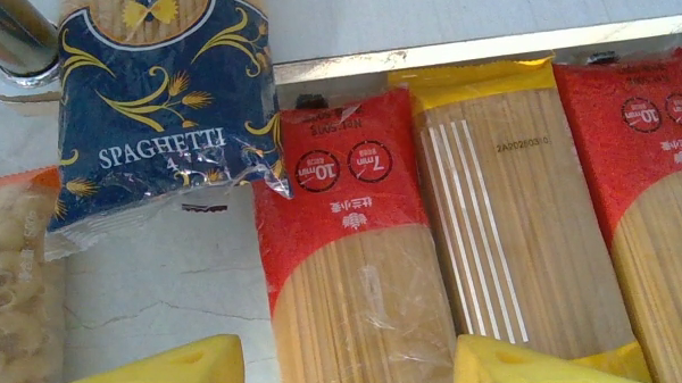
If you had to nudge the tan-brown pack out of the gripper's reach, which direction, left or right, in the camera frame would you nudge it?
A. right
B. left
B
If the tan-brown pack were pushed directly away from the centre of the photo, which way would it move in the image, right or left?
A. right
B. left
B
